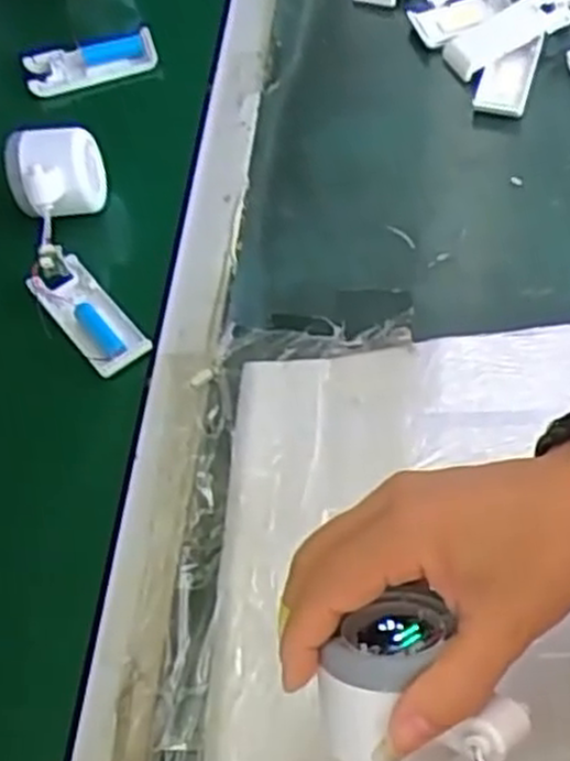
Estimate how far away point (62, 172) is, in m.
0.593
